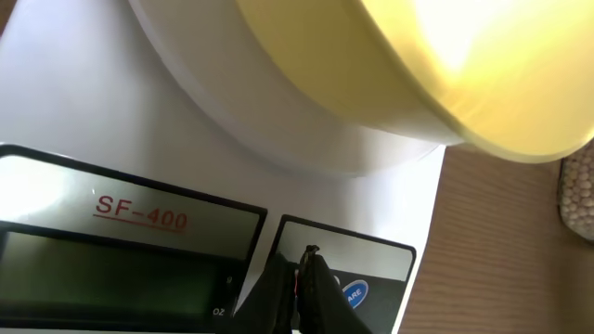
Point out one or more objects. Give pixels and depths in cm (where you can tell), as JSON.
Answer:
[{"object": "bowl", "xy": [436, 56]}, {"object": "blank display", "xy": [112, 264], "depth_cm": 7.8}]

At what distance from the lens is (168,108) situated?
3.11 inches

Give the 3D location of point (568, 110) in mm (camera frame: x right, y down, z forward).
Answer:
(65, -14, 72)

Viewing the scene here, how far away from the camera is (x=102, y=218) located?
0.076 meters

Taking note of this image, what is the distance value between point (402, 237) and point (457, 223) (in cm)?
7.3

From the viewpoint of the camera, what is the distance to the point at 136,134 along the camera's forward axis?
7.7 centimetres

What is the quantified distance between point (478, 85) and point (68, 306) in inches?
5.19

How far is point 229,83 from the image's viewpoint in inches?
3.15

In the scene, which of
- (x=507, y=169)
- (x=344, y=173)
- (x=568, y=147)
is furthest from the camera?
(x=507, y=169)

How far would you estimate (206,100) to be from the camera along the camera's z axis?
8.1cm

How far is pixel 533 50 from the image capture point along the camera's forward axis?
91 millimetres

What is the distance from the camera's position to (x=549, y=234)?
0.234m

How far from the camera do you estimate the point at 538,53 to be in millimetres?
90

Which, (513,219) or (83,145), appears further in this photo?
(513,219)

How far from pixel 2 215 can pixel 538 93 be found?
13.6 centimetres

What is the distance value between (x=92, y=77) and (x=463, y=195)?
18.8 cm

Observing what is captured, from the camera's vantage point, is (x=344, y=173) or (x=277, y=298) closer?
(x=277, y=298)

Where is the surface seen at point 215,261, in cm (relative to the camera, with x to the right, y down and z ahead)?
(-2.5, 2.8, 9.0)
